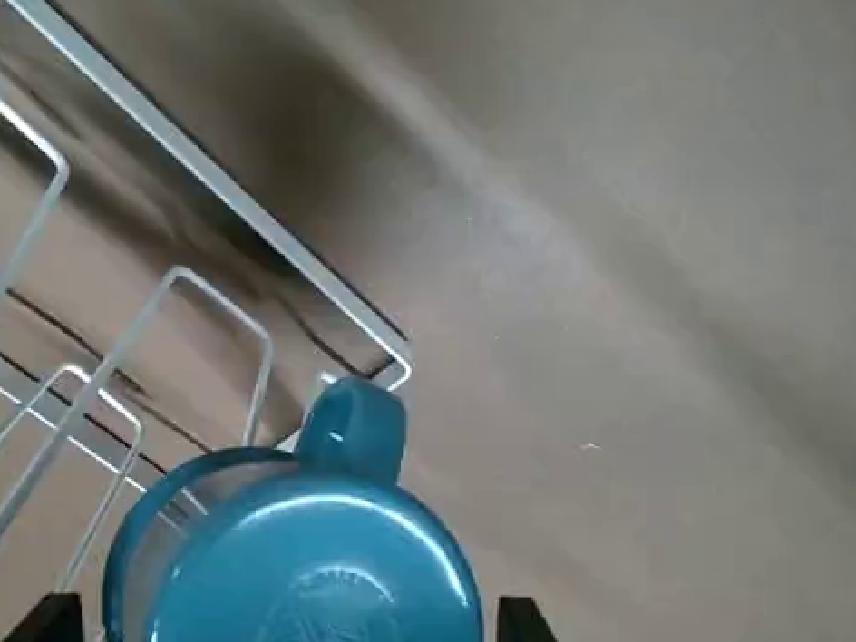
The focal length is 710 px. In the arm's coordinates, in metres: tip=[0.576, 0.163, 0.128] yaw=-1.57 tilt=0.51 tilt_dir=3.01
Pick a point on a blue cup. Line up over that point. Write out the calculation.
Blue cup: at (294, 610)
Spot straight below the gripper: (338, 311)
Gap right in the image ≈ 0.004 m
Gap up in the image ≈ 0.027 m (as if seen from straight overhead; perspective puts the point's pixel below the landing spot)
Image right, in the arm's axes = (cos(yaw), sin(yaw)) = (cos(-1.57), sin(-1.57)) = (0.001, -1.000)
Image up, in the arm's axes = (-sin(yaw), cos(yaw)) = (1.000, 0.001)
Move = gap right × image right + gap up × image up = 0.004 × (0.001, -1.000) + 0.027 × (1.000, 0.001) = (0.027, -0.004) m
Target = tip + move = (0.576, 0.163) + (0.027, -0.004) = (0.603, 0.159) m
Distance to move = √(0.027² + (-0.004)²) = 0.027 m
Lined up to begin with (within 0.02 m)? 0.027 ≥ 0.02, so no
